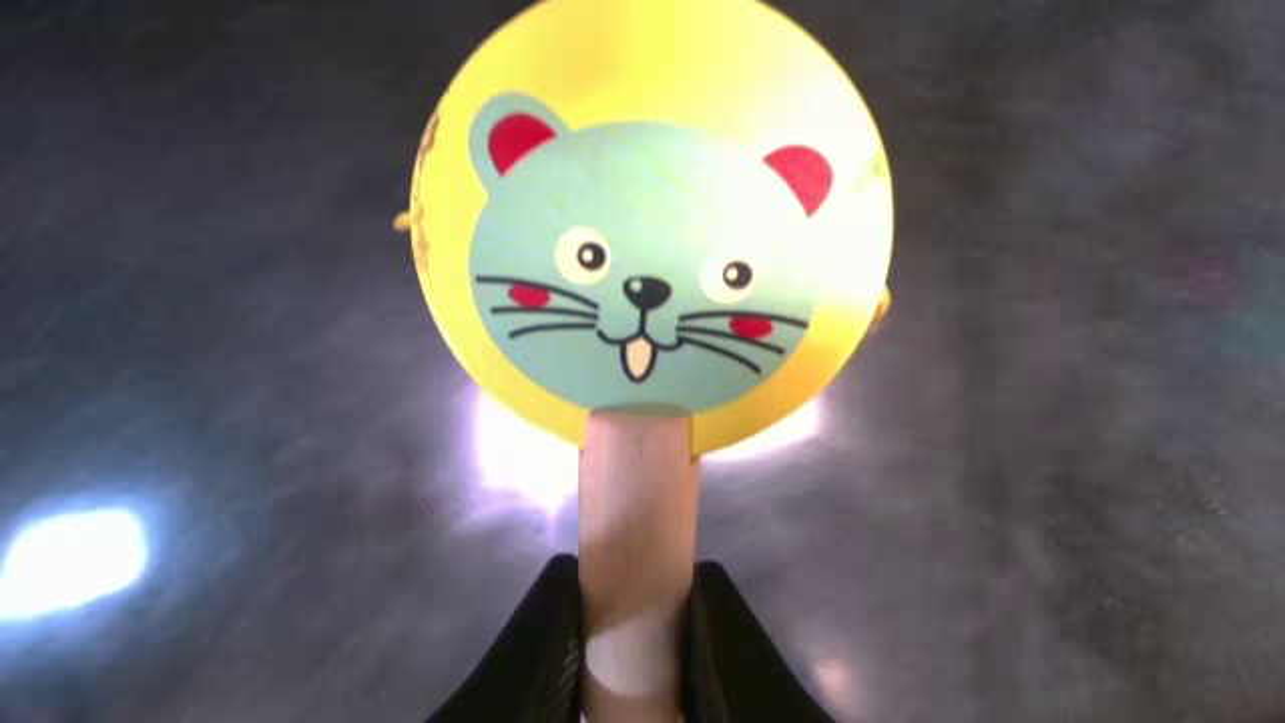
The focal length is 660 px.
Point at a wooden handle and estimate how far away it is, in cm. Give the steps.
Pixel: (639, 468)
Edges: (581, 568), (693, 568)
Apparent size = 693 − 581 = 112 px
True size ≈ 1.4 cm
Distance = focal length × true size / apparent size = 660 × 1.4 / 112 = 8.2 cm
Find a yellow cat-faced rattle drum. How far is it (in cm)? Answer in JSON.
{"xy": [649, 219], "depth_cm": 7.3}
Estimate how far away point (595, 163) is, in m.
0.072
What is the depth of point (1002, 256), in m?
0.216
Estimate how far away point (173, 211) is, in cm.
19.7
